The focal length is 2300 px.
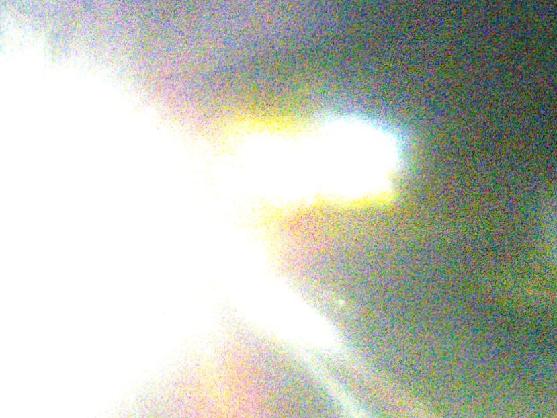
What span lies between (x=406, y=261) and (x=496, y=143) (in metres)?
9.11

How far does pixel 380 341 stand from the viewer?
234 feet

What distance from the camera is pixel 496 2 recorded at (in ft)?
111

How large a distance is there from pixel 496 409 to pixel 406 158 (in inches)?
1927

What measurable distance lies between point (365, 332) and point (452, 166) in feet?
32.1

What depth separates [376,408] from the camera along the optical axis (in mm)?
16261

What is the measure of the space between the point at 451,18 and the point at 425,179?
936 centimetres

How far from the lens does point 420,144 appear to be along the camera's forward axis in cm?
7129

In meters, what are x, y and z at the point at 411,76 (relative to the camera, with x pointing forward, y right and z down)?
(63.22, 3.62, -3.58)

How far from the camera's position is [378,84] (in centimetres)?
6337

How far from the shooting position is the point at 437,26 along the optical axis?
63085 millimetres

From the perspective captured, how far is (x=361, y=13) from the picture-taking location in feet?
234

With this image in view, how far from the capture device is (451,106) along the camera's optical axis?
6322 centimetres

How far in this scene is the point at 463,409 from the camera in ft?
48.4

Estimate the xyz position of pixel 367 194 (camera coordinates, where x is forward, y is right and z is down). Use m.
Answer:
(71.35, 2.76, -0.45)

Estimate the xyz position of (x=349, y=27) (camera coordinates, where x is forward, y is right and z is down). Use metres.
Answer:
(63.35, 1.93, -4.96)
